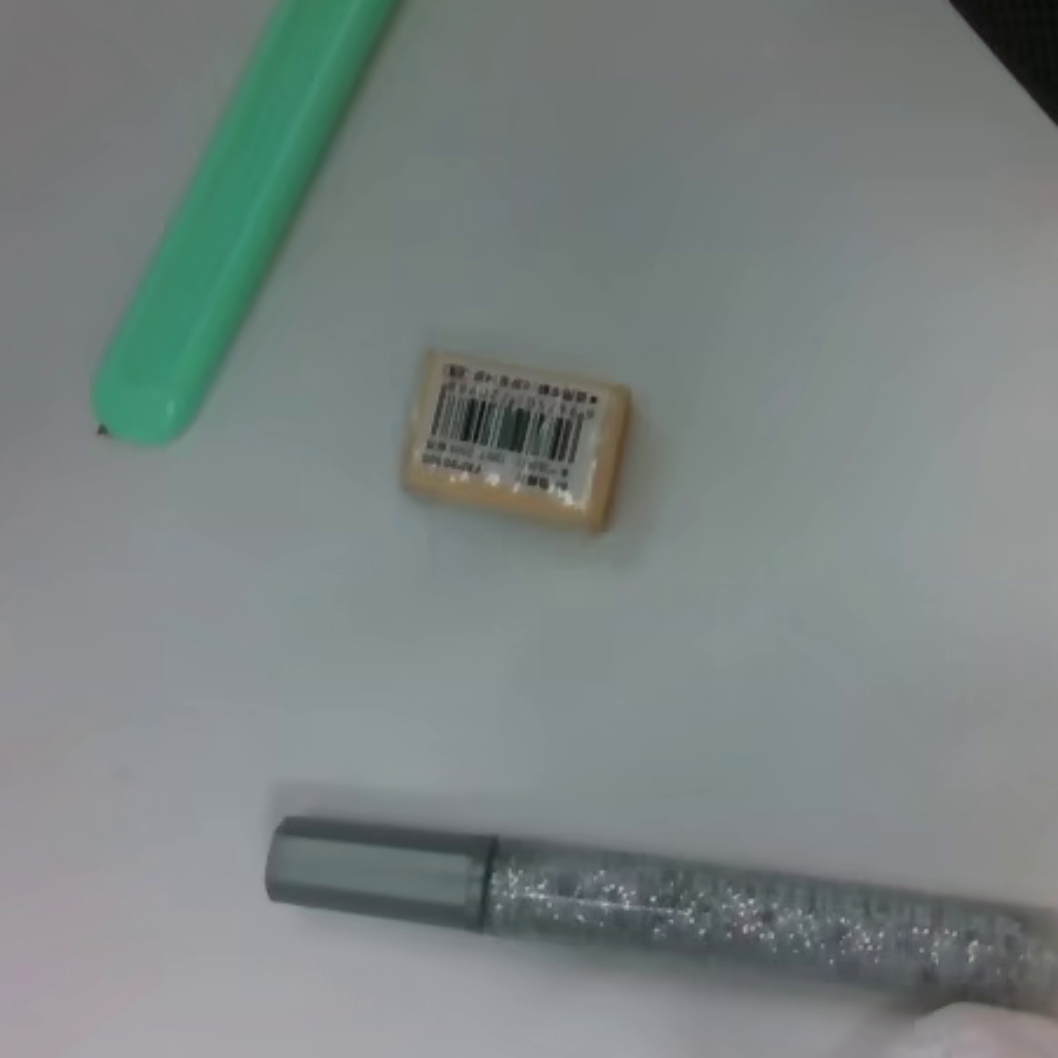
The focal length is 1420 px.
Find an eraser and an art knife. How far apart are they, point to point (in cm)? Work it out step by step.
Eraser: pixel (524, 435), depth ≈ 21.3 cm
Art knife: pixel (252, 193), depth ≈ 22.7 cm
Difference in the image plane ≈ 5.9 cm
Depth difference = 22.7 − 21.3 = 1.4 cm
Total distance = √(difference in the image plane² + depth difference²) = √(5.9² + 1.4²) = 6.1 cm
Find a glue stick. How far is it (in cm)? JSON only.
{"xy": [662, 906], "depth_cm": 20.0}
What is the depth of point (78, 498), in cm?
22.8
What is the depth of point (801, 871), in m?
0.212
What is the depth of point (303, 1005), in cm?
21.4
